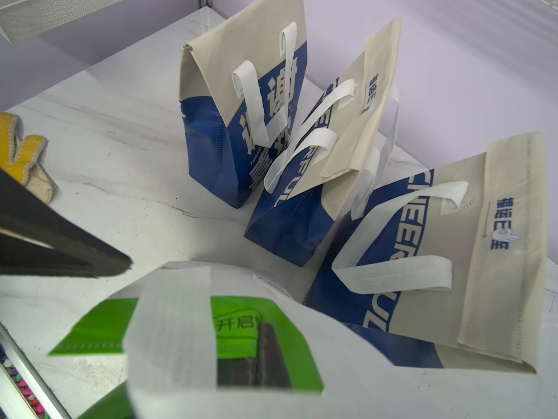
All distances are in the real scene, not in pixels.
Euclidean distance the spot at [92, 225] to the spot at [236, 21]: 35.1 cm
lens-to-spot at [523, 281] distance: 16.8 cm
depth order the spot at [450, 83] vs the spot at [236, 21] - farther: the spot at [450, 83]
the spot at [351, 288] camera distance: 26.2 cm
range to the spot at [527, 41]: 38.1 cm
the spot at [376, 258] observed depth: 29.4 cm
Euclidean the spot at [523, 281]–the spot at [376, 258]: 13.3 cm
